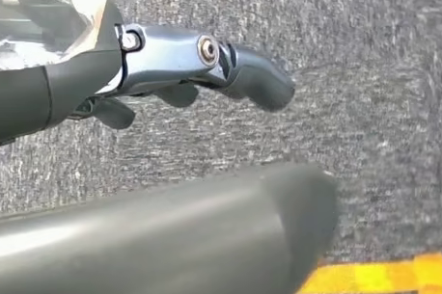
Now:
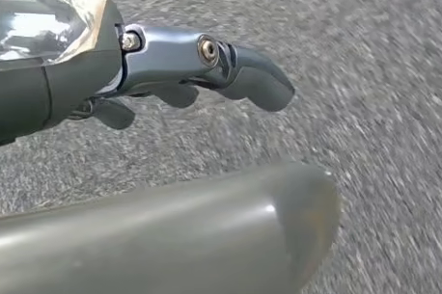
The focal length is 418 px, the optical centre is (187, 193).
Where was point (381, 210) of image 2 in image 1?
[271, 135]
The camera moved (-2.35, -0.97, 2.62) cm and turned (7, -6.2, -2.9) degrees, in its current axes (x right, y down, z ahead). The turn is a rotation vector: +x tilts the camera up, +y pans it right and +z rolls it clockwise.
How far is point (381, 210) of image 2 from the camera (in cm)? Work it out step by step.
Match in image 1: (271, 135)
Lens distortion: small
Corrected for the turn = (271, 135) rotated by (-7, 6.2, 2.9) degrees = (320, 191)
Parallax in x = 320 − 381 = -61 px
Pixels from centre = 320 − 187 = 133 px
Depth = (focal length × move right − pixels from centre × move ahead) ÷ parallax = (418 × (-2.35) − 133 × 2.62) ÷ (-61) = (-982.3 − 348.46) ÷ (-61) = -1330.76 ÷ (-61) = 21.8 cm
